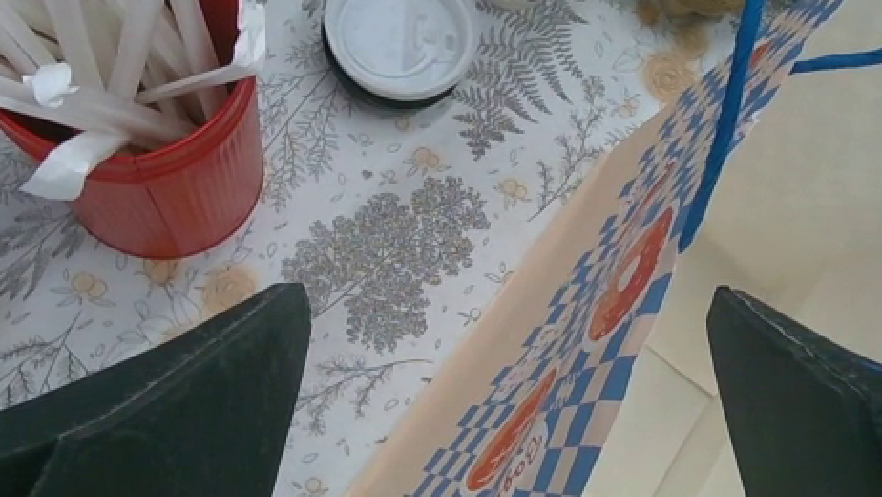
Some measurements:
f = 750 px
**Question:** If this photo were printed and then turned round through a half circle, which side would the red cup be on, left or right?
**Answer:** Right.

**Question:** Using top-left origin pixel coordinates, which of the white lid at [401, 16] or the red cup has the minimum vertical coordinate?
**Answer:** The white lid.

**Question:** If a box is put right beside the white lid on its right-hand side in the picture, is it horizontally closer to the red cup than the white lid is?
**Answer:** No.

